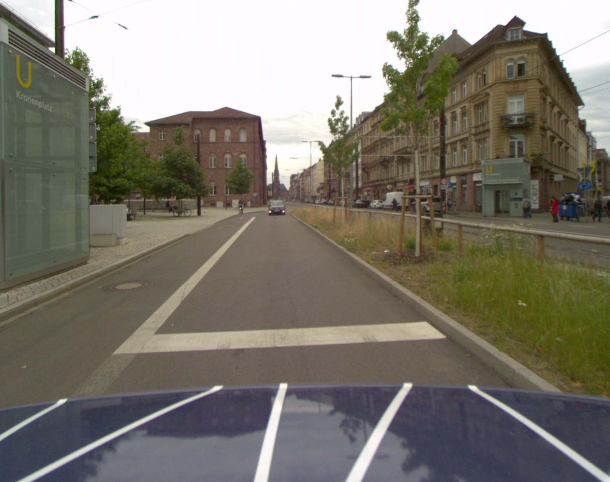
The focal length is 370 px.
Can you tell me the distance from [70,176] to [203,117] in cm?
6168

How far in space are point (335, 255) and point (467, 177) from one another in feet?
114

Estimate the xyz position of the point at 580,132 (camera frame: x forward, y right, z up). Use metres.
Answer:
(59.67, 43.86, 17.51)

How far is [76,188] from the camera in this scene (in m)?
7.82

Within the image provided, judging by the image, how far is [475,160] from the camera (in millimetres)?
37755

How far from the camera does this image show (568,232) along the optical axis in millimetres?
17335

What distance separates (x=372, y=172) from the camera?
7675 centimetres

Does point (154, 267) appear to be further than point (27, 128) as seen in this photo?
Yes

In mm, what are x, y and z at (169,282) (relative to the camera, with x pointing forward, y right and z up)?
(7650, -2815, -831)

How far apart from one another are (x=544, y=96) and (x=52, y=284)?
39.7 meters

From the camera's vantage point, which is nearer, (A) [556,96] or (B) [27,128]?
(B) [27,128]

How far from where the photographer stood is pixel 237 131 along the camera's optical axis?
215 ft

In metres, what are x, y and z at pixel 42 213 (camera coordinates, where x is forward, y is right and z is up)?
(6.67, -4.96, 0.52)

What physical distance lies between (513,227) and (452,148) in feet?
84.3

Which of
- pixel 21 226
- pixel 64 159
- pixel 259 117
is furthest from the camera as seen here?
pixel 259 117

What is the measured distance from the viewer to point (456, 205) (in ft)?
131

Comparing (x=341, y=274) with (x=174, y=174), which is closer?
(x=341, y=274)

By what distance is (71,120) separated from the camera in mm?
7424

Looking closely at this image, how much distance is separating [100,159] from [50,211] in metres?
7.93

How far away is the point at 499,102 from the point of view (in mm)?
33316

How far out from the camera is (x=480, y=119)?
36621 mm

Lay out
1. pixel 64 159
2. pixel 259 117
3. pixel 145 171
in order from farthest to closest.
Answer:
pixel 259 117
pixel 145 171
pixel 64 159

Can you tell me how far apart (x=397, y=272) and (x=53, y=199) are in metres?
7.10
